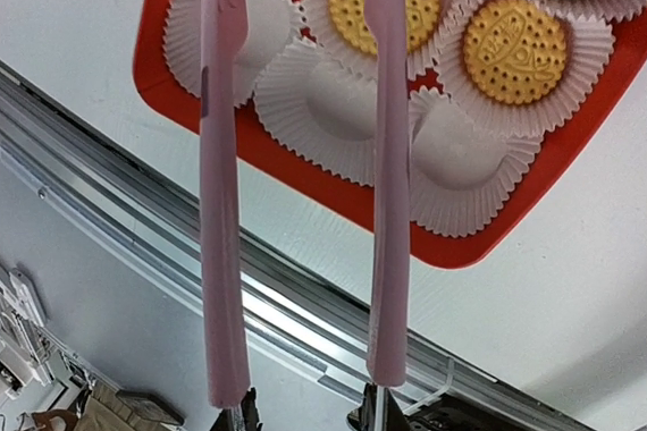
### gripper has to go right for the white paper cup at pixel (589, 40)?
yep

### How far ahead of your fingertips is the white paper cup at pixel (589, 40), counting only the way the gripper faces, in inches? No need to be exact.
3 in

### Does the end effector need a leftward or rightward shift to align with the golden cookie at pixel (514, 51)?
right

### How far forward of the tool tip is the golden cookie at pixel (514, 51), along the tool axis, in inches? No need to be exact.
4 in

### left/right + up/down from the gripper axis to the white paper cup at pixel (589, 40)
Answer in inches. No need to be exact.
4 in right; 4 in up

